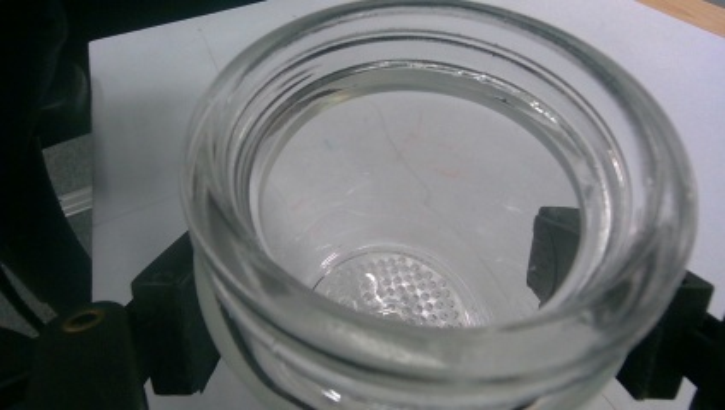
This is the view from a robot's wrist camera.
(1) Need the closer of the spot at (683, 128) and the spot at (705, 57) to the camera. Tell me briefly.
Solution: The spot at (683, 128), by the look of it.
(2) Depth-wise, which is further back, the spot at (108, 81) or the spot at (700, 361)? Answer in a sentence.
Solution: That would be the spot at (108, 81).
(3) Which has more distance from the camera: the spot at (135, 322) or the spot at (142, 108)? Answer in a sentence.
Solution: I'd go with the spot at (142, 108).
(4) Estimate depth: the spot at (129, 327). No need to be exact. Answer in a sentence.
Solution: It's 6 centimeters away.
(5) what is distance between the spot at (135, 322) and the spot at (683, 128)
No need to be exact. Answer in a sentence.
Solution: My estimate is 33 centimeters.
